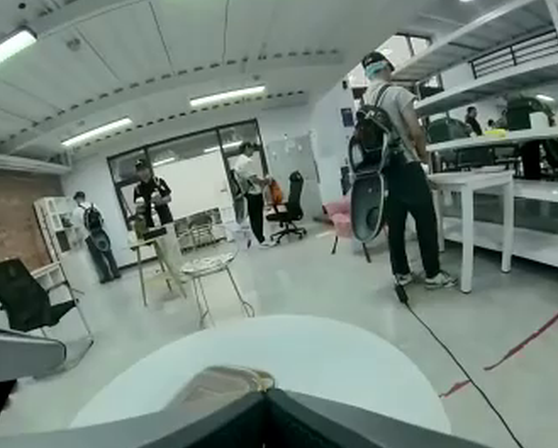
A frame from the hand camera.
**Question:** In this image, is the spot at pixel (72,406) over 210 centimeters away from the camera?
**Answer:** no

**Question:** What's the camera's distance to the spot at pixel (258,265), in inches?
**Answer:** 123 inches

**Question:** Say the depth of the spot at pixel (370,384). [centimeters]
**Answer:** 28 centimeters

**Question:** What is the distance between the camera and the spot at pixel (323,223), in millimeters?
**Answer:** 4800 millimeters

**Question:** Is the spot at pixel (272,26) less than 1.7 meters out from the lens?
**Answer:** no

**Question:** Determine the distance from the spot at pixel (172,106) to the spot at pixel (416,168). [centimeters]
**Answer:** 418 centimeters

